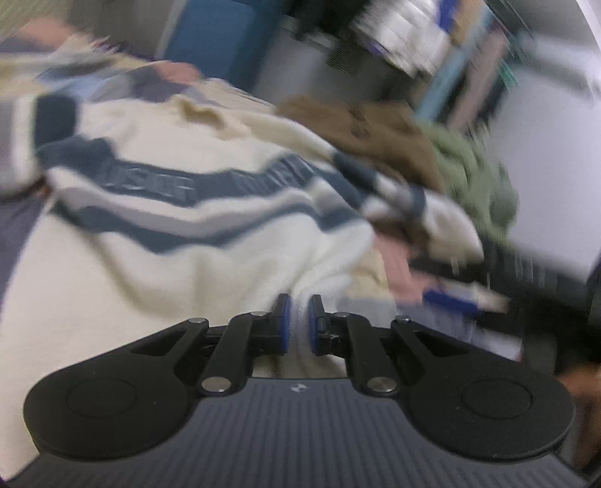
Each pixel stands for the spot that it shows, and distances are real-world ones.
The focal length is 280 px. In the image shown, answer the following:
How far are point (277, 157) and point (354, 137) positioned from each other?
24.1cm

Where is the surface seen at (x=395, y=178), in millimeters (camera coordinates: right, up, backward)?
(197, 119, -549)

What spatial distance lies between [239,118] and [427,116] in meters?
1.450

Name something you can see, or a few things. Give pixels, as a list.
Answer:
- cream sweater (210, 247)

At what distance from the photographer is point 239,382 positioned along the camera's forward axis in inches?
2.39

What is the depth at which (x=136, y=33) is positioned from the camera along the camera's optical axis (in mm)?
1023

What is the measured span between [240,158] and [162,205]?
0.194 m

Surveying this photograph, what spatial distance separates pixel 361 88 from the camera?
2.054 meters

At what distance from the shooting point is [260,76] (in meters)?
2.058

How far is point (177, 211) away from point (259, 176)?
5.82 inches

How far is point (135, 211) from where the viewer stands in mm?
247

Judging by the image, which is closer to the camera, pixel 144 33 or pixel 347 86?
pixel 144 33

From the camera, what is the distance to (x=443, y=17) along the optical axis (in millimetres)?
1006

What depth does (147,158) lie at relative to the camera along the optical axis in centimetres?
34.3

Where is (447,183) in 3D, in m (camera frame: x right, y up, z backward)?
(0.391, 0.138, -0.661)

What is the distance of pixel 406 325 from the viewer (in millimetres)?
94

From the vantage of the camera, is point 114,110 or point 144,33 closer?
point 114,110

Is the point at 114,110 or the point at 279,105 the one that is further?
the point at 279,105
